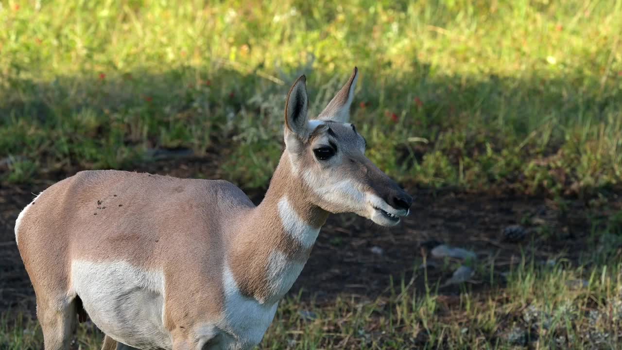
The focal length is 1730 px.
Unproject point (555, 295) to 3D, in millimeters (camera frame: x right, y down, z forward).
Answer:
(1499, 737, 10578)

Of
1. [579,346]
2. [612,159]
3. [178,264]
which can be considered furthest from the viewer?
[612,159]

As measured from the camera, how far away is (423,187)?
13.6m

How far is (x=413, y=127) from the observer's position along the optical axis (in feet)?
48.4

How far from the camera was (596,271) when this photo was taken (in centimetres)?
1122

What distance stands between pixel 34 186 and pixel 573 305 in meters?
4.59

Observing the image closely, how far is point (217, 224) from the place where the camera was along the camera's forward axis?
689 centimetres

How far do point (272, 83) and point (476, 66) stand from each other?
255 cm

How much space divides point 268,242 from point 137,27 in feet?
38.0

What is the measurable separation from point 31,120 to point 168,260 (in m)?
7.92

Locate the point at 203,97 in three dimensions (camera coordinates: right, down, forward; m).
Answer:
(-0.93, -0.67, 15.02)

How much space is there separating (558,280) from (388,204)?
4801mm

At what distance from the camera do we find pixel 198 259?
21.9 feet

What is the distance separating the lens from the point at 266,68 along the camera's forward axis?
16.5 m

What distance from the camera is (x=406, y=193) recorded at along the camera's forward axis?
617 cm

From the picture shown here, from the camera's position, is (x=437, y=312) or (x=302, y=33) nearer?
(x=437, y=312)

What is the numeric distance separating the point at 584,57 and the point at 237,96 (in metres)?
3.98

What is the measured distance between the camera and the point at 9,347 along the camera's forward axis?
348 inches

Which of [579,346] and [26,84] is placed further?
[26,84]

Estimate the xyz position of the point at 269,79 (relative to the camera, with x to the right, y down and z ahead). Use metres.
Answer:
(-0.37, -0.86, 15.66)

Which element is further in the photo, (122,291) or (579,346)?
(579,346)

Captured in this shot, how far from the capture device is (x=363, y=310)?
1037 cm

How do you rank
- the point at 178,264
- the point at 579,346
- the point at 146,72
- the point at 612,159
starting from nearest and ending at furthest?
the point at 178,264
the point at 579,346
the point at 612,159
the point at 146,72
